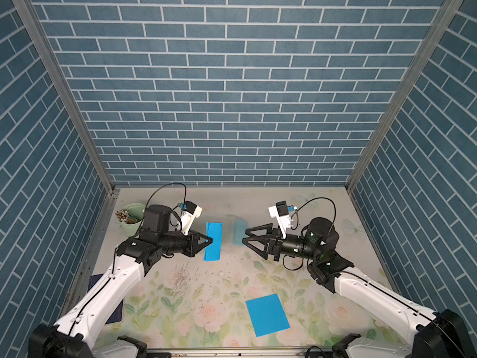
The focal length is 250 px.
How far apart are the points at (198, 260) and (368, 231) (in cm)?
77.0
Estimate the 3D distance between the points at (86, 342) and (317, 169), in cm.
110.4
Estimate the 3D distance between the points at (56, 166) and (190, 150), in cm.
50.3
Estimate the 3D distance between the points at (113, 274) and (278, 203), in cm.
41.9
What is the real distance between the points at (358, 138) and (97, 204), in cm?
119.2
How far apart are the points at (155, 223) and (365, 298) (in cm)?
48.3
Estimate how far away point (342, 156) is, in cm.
114.0
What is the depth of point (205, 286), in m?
0.916
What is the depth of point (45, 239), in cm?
80.6
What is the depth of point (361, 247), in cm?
104.0
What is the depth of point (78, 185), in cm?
100.4
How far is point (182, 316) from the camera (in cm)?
84.7
